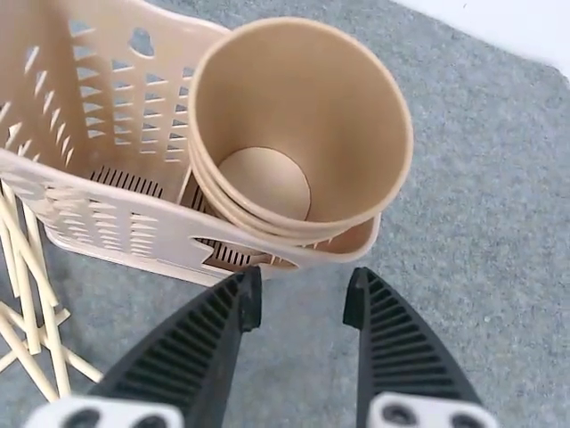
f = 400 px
**Question:** Depth to the spot at pixel (338, 369), please. Answer in inches. A rough figure will do. Leave out the unit.
**Answer:** 12

**Question:** Let me know whether the spot at pixel (129, 399) is farther from the camera than 7 inches. True or false?
**Answer:** False

**Question:** camera to the spot at pixel (255, 231) distance pls
Answer in inches. A rough figure will do. Leave out the unit.
**Answer:** 6

**Question:** what is distance of the spot at pixel (440, 262) to the camera
Answer in inches. A rough figure will do. Leave out the unit.
**Answer:** 14

